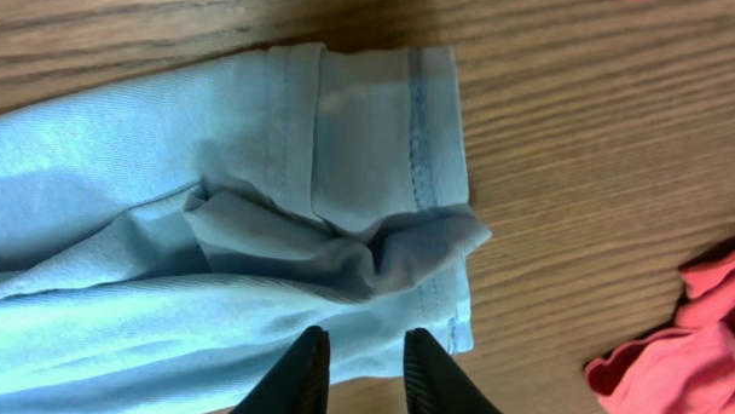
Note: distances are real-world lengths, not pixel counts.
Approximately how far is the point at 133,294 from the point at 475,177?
13.0 centimetres

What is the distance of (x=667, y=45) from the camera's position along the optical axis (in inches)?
5.34

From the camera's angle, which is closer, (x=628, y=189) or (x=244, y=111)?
(x=244, y=111)

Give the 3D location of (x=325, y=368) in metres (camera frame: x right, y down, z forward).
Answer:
(-0.010, 0.038, 0.091)

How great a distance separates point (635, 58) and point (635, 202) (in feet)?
0.22

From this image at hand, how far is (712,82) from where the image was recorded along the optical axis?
0.478ft

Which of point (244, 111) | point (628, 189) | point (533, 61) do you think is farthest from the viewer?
point (628, 189)

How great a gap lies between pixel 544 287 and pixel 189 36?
0.610 ft

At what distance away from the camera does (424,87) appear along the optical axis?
0.344 feet

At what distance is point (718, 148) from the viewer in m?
0.16

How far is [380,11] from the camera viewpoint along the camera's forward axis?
0.388ft

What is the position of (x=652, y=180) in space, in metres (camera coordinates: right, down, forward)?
(0.122, -0.011, 0.167)

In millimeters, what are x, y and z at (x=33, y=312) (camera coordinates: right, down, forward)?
(-114, 36, 132)

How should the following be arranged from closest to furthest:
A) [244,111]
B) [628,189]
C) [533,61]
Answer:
[244,111], [533,61], [628,189]

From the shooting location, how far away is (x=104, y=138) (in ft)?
0.38

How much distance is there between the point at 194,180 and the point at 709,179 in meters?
0.21

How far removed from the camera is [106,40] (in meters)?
0.11

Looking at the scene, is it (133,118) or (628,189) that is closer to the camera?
(133,118)

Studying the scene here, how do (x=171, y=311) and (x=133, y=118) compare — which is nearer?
(x=133, y=118)

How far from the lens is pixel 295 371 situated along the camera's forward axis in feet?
0.23

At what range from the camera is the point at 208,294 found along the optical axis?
0.438 ft

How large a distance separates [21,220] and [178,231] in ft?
0.16

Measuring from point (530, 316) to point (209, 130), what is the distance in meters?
0.18
